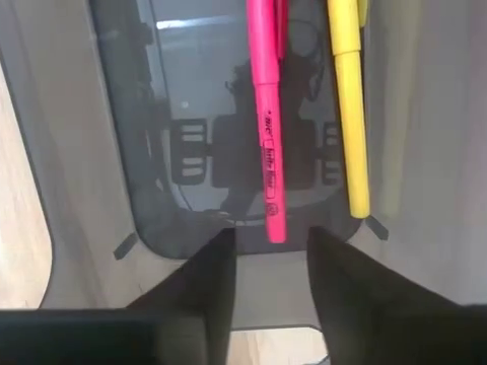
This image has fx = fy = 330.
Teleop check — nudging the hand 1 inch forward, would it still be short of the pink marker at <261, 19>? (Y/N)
Y.
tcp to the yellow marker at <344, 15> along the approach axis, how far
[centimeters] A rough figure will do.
5 centimeters.
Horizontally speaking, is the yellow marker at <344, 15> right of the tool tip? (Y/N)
Y.
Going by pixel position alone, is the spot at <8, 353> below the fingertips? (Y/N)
Y.
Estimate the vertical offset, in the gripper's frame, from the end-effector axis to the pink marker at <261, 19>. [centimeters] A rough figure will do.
Up by 7 centimeters.
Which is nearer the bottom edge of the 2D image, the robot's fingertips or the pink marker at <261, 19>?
The robot's fingertips.
